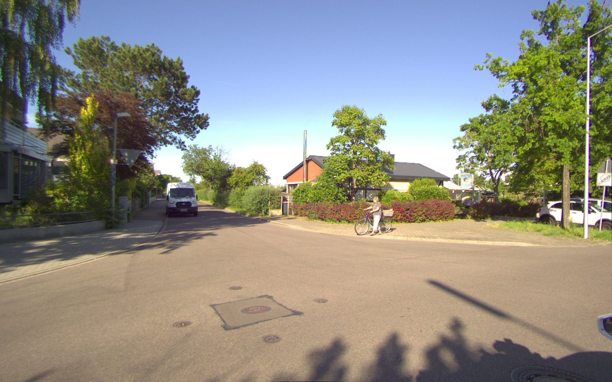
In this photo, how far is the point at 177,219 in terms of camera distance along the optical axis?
18522 mm

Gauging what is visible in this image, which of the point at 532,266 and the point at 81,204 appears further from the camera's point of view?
the point at 81,204

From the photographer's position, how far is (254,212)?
24298 mm

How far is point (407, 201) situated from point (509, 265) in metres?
10.8

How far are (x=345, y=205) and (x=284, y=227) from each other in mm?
4123

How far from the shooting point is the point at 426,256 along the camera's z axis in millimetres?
8149

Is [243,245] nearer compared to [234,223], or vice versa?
[243,245]

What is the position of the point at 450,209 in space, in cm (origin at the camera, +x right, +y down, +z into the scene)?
(887, 100, 1964)

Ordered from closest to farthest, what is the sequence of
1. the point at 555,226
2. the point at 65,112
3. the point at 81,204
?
the point at 81,204
the point at 65,112
the point at 555,226

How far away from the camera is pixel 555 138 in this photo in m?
13.2

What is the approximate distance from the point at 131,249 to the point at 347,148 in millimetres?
16334

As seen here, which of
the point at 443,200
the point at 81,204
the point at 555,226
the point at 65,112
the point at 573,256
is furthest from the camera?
the point at 443,200

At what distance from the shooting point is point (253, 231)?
12.4 metres

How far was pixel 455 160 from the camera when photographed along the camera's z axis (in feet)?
108

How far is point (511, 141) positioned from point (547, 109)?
1.92 metres

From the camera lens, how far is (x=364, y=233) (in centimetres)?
1323

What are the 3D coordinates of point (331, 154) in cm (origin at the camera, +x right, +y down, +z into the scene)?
(162, -266, 2214)

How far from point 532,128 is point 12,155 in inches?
927

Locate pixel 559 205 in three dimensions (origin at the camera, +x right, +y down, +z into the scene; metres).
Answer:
(12.68, 0.58, 15.86)

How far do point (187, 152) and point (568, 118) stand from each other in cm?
5160

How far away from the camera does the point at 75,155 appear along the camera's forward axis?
1362 cm

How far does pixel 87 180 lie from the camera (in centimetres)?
1159

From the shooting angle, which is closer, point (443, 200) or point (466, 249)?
point (466, 249)
